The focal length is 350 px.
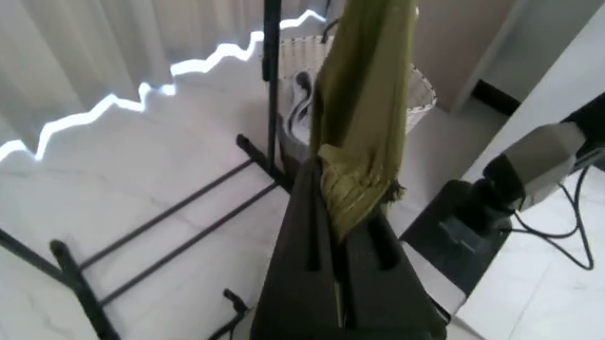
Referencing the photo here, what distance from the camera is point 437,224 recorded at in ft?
2.177

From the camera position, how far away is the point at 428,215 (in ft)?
2.219

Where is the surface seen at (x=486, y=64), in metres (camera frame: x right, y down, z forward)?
(0.752, -0.430, 1.398)

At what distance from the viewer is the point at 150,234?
1.104 meters

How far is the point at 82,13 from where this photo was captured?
1099 millimetres

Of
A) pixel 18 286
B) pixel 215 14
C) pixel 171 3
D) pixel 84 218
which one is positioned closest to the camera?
pixel 18 286

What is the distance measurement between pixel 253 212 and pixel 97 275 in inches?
20.26

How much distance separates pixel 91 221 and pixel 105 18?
2.252 ft

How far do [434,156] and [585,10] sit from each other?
69.0 cm

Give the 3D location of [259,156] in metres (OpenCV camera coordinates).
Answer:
(-0.164, -0.050, 1.302)

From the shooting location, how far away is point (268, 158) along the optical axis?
1219mm

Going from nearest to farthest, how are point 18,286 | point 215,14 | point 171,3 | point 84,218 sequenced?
point 18,286 < point 84,218 < point 171,3 < point 215,14

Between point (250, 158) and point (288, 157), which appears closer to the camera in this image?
point (288, 157)

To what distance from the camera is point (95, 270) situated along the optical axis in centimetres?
101.6

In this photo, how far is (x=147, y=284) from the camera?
1.008m

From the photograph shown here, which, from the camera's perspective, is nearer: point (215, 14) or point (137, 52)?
point (137, 52)

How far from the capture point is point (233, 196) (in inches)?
48.00

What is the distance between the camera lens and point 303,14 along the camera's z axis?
1919 millimetres

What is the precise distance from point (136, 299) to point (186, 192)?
0.384 m

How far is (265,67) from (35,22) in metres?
0.767

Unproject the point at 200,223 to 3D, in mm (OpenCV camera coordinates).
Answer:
(-345, 181, 1145)

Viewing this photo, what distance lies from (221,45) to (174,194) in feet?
2.708

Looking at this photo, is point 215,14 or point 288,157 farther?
point 215,14
